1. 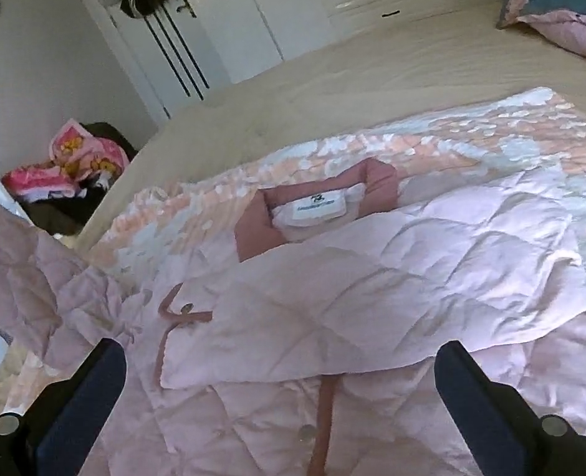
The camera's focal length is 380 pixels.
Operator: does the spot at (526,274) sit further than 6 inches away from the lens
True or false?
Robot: true
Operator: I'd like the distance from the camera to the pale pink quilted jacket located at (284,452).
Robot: 10.7 inches
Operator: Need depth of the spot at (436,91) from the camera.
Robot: 29.3 inches
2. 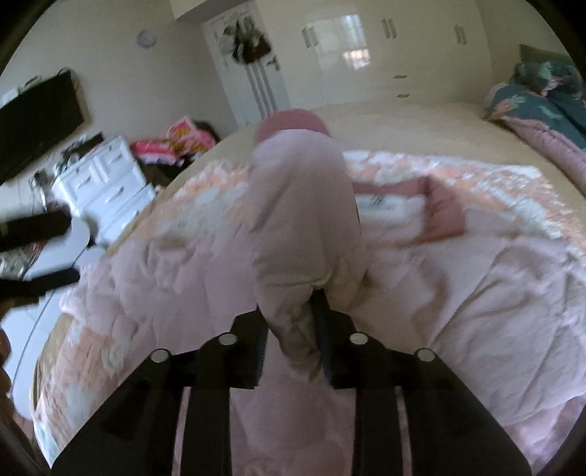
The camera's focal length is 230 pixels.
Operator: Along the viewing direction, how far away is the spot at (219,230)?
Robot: 12.4 inches
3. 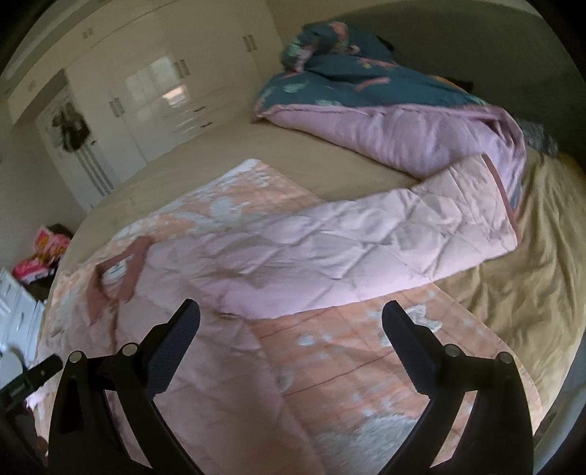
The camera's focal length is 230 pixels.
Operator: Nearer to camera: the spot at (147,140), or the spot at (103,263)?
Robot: the spot at (103,263)
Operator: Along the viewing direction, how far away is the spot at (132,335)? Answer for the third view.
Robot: 10.2 inches
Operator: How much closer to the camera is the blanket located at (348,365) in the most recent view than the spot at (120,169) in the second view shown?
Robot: 34.6 inches
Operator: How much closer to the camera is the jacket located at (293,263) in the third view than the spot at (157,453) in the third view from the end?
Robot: 1.8 inches
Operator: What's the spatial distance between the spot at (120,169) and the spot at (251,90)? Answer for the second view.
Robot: 86.1 inches
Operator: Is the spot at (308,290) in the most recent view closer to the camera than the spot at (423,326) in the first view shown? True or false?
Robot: true
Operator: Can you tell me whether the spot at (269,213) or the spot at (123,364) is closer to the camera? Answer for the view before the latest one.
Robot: the spot at (269,213)
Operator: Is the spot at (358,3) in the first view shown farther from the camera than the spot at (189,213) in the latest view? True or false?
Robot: true
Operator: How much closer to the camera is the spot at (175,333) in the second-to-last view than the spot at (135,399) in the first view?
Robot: 7.0 inches
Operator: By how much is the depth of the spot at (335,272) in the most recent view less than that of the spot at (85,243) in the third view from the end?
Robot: 24.4 inches
